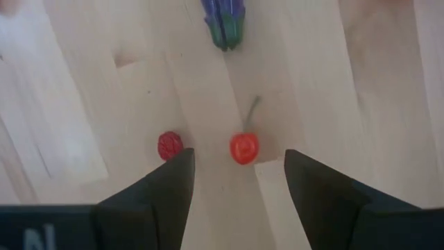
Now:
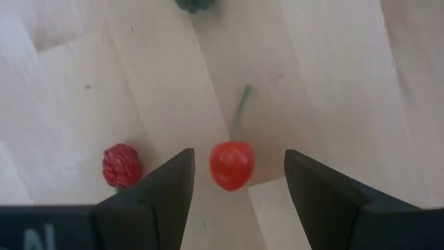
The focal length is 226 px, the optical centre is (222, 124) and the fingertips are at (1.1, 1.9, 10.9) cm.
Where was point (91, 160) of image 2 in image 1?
[149, 141]
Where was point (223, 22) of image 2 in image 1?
[244, 55]
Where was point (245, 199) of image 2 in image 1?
[252, 172]
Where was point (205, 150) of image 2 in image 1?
[226, 137]
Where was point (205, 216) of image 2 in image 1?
[222, 182]
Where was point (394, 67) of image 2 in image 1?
[354, 90]
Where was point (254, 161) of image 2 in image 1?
[259, 146]
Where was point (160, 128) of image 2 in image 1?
[197, 122]
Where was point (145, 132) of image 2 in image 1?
[186, 124]
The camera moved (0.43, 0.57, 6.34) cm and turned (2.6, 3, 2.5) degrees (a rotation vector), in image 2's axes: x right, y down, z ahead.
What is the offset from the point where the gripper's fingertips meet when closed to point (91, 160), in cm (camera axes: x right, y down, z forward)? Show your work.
Same point in image 1: (149, 141)
Lens distortion: small
Without the rotation = (149, 141) rotated by (-2.6, -3, -2.5) degrees = (136, 155)
Parallax in x = 136 − 91 = 45 px
Pixels from centre = 136 − 222 = -86 px
Depth = (focal length × move right − pixels from centre × move ahead) / parallax = (226 × 0.43 − (-86) × 6.34) / 45 = (97.18 − (-545.24)) / 45 = 642.42 / 45 = 14.3 cm
Right of the camera = (x − centre x) × depth / focal length = (91 − 222) × 14.3 / 226 = -8.3 cm
Down from the camera = (y − centre y) × depth / focal length = (160 − 124) × 14.3 / 226 = 2.3 cm
Offset = (right, down, depth) − fingertips = (-8.3, 2.3, 14.3) − (1.1, 1.9, 10.9) = (-9.4, 0.4, 3.4) cm
If I closed now, would that point be between the fingertips? no
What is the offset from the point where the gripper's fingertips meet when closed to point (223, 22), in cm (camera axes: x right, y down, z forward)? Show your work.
Same point in image 1: (244, 55)
Lens distortion: small
Without the rotation = (244, 55) rotated by (-2.6, -3, -2.5) degrees = (229, 66)
Parallax in y = 66 − 22 = 44 px
Pixels from centre = 66 − 124 = -58 px
Depth = (focal length × move down − pixels from centre × move ahead) / parallax = (226 × 0.57 − (-58) × 6.34) / 44 = (128.82 − (-367.72)) / 44 = 496.54 / 44 = 11.3 cm
Right of the camera = (x − centre x) × depth / focal length = (223 − 222) × 11.3 / 226 = 0.1 cm
Down from the camera = (y − centre y) × depth / focal length = (22 − 124) × 11.3 / 226 = -5.1 cm
Offset = (right, down, depth) − fingertips = (0.1, -5.1, 11.3) − (1.1, 1.9, 10.9) = (-1.0, -7.0, 0.4) cm
If I closed now, would that point be between the fingertips? no
